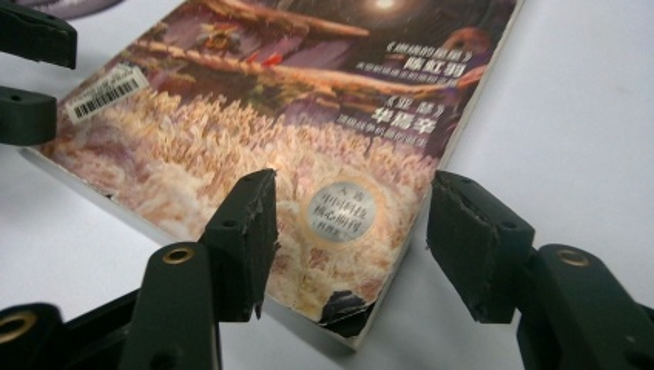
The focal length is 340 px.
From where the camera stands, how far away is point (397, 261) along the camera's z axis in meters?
0.105

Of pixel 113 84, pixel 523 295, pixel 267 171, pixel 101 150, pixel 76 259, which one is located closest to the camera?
pixel 523 295

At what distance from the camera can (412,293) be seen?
0.105 metres

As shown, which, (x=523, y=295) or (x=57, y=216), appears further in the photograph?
(x=57, y=216)

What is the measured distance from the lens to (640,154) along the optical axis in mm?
123

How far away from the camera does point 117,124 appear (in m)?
0.154

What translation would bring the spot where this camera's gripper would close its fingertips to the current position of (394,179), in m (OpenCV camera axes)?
(0.015, -0.008, 0.006)

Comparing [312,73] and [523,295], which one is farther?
[312,73]

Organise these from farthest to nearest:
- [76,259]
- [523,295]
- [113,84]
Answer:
[113,84] > [76,259] > [523,295]

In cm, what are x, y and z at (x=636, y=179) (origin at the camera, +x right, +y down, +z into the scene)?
(10.9, -0.2, 11.8)

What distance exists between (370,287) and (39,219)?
0.138 m

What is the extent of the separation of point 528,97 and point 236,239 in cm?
13.8

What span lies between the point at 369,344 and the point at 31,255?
13.1cm

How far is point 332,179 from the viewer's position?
0.122 metres

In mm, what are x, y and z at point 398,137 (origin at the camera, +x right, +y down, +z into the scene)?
(28, -18, 128)

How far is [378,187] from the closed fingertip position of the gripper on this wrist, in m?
0.012

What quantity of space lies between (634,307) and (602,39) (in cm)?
16.0

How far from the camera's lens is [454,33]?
0.514ft

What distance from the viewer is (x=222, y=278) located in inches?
2.74

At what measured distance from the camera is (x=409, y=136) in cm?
12.8

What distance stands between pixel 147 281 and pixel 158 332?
13 millimetres

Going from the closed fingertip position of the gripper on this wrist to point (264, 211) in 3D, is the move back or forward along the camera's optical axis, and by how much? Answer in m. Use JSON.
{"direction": "back", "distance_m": 0.029}

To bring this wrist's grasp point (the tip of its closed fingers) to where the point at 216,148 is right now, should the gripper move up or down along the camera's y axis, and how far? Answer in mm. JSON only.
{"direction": "up", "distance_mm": 21}

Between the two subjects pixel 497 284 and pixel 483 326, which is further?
pixel 483 326

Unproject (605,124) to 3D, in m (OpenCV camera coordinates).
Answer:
(0.111, -0.024, 0.132)

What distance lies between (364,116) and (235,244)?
0.087m

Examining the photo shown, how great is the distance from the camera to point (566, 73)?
0.488 ft
